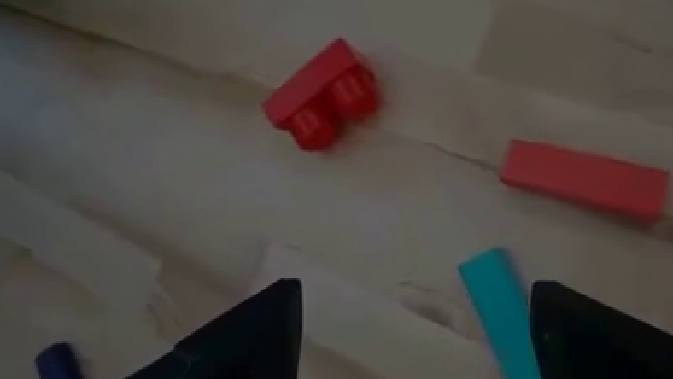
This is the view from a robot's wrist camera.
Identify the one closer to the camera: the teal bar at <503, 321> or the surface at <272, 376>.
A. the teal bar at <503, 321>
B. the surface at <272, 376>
B

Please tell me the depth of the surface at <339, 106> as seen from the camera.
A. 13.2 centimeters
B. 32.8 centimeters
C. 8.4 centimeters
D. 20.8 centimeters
B

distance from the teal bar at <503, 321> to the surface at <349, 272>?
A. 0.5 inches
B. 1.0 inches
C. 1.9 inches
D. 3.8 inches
D

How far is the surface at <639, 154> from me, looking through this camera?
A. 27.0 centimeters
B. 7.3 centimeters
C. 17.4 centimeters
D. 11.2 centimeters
A

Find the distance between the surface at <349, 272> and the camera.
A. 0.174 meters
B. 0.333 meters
B

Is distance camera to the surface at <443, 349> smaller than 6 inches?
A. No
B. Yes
A

